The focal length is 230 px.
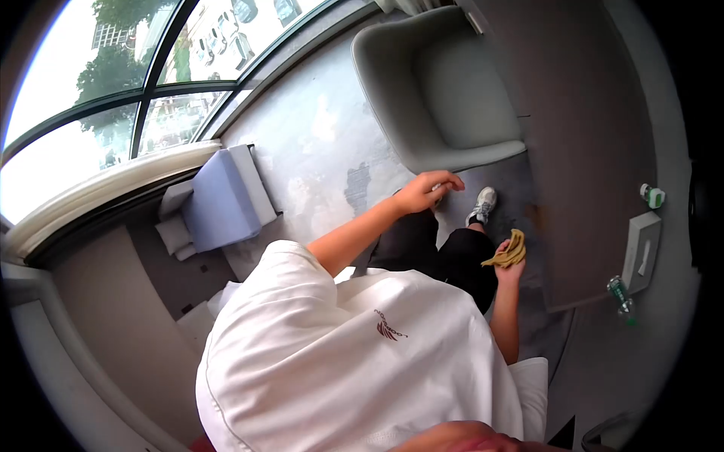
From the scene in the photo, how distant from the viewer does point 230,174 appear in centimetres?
152.5

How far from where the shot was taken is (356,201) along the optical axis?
1608 millimetres

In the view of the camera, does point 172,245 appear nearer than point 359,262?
No

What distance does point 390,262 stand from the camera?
60.3 cm

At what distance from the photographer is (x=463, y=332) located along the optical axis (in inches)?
10.16

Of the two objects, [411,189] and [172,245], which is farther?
[172,245]

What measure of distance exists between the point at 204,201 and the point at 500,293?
2183 millimetres

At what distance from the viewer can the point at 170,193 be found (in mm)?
1527

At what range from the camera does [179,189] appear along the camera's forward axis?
5.091 ft

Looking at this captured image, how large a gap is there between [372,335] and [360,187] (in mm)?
1364

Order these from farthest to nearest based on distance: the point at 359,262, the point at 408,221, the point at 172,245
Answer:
the point at 172,245, the point at 408,221, the point at 359,262

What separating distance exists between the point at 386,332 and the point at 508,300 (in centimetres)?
42.0

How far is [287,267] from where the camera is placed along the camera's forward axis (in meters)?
0.302

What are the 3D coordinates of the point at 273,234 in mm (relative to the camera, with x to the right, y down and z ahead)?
(-843, 87, 2114)

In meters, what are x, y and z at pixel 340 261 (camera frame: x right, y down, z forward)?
(-0.043, 0.072, 0.460)

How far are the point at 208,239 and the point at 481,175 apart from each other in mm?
2397

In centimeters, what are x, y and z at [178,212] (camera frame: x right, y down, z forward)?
(-202.2, -12.2, 198.9)

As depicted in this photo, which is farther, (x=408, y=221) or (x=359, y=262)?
(x=408, y=221)

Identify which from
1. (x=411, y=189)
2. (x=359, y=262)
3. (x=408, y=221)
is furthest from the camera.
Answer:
(x=408, y=221)

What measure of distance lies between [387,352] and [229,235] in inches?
77.57

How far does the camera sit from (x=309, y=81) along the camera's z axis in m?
1.388

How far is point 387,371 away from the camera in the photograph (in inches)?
7.19

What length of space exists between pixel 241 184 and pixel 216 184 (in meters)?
0.264
